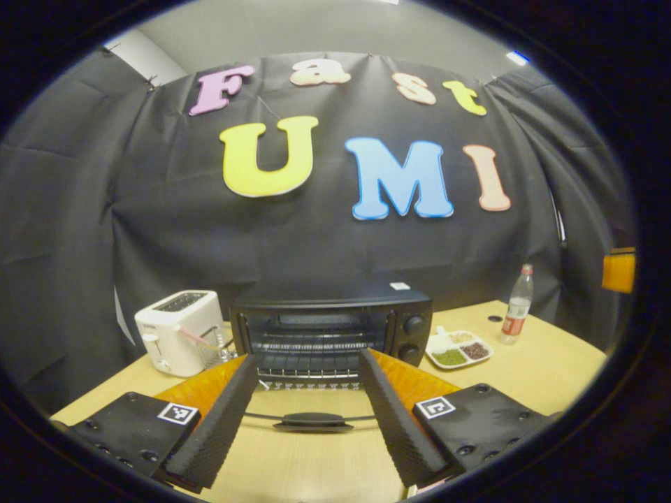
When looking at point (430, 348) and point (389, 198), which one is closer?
point (430, 348)

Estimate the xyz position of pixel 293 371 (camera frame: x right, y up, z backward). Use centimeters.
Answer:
(-7.3, -26.8, -37.6)

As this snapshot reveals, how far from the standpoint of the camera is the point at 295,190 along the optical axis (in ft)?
2.21

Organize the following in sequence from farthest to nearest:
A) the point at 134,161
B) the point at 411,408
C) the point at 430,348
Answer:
the point at 134,161 → the point at 430,348 → the point at 411,408

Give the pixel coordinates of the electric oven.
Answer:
(331, 328)

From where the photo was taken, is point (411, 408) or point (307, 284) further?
point (307, 284)

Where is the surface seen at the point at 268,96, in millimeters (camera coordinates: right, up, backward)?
(-235, 725, -670)

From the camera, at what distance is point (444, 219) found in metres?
0.71

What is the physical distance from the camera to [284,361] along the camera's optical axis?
40.8 cm

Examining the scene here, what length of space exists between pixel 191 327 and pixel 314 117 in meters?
0.83

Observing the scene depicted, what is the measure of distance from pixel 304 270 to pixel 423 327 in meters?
0.43

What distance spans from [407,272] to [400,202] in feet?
0.85

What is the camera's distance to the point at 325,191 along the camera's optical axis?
683mm

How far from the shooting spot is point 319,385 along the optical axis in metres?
0.37

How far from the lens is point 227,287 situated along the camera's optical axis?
2.181 ft

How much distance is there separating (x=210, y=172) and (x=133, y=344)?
34.23 inches

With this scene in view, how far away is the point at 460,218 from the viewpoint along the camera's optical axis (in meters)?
0.72

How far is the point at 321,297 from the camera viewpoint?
0.39 m
